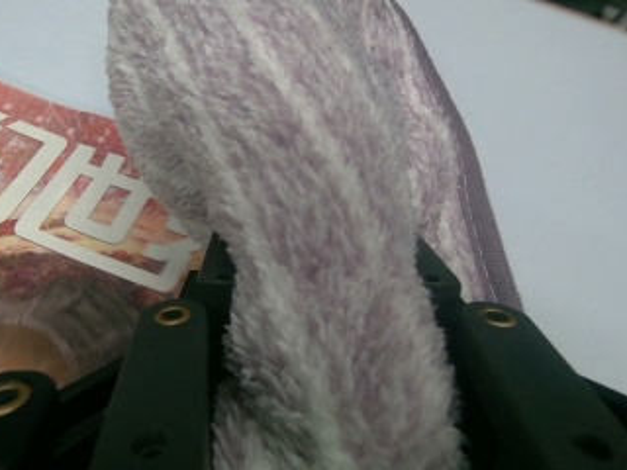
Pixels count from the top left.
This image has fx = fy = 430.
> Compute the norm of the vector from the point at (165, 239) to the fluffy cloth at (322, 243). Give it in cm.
7.8 centimetres
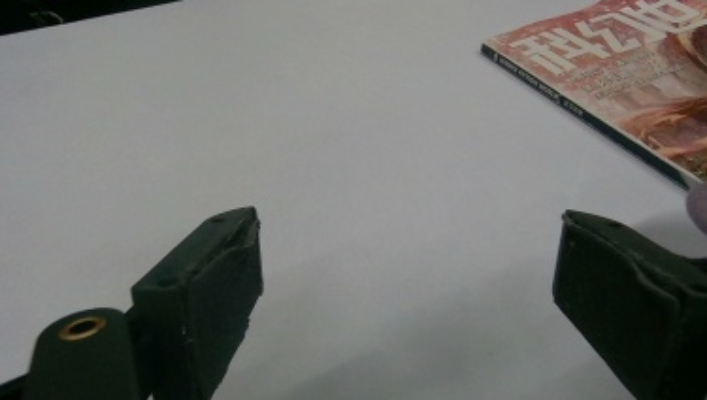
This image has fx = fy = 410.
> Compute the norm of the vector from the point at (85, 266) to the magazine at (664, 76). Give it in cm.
27.6 centimetres
